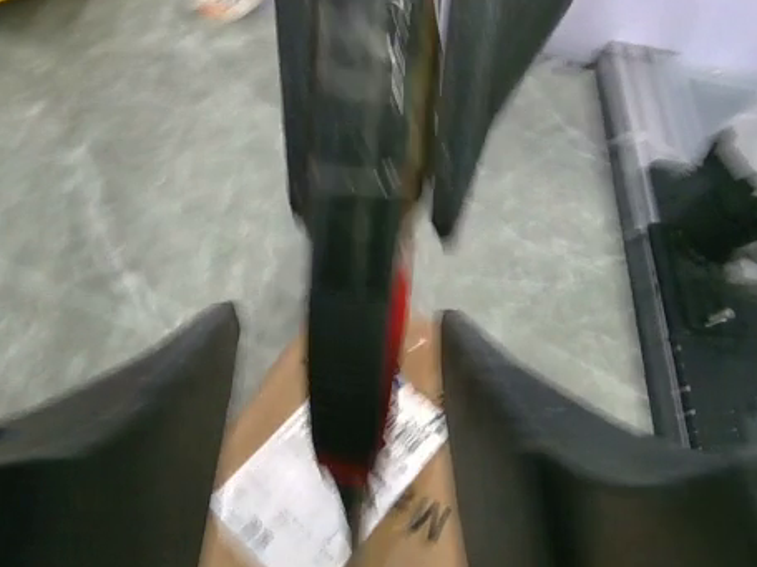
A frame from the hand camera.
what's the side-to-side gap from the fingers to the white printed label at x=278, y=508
left 4.0 centimeters
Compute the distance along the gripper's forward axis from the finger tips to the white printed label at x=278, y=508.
3.0 centimeters
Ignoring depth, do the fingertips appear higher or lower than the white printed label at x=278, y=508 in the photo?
higher
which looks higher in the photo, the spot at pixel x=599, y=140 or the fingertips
the spot at pixel x=599, y=140
